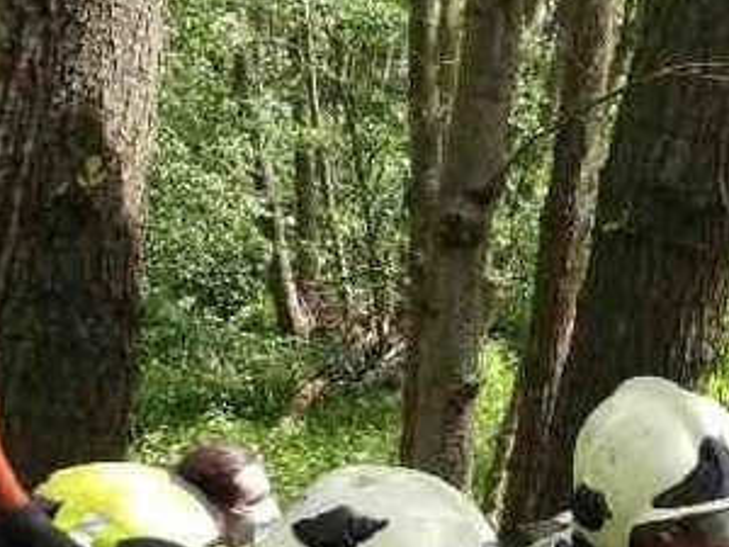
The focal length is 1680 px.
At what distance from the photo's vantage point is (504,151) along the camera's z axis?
423cm

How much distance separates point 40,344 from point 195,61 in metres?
12.6

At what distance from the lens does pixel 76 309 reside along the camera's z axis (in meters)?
4.15

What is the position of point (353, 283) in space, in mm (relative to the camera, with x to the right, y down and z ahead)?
(-94, 110, 18055)

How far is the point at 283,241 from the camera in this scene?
1742cm

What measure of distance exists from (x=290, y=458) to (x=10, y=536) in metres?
11.2

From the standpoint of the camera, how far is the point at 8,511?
2.71 m

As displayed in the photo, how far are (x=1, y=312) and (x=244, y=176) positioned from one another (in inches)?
616

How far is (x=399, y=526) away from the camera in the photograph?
3.05 m

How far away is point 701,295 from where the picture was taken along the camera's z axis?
4.16m

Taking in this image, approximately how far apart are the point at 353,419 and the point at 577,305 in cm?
1080

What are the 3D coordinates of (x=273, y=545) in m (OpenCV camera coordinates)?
(-0.17, 0.50, 3.14)

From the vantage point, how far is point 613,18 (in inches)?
260

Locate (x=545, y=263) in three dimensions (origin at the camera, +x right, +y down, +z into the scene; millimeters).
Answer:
(534, -31, 4981)

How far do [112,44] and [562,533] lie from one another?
1478 mm

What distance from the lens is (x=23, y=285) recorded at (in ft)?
13.6

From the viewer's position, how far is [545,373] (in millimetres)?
4933
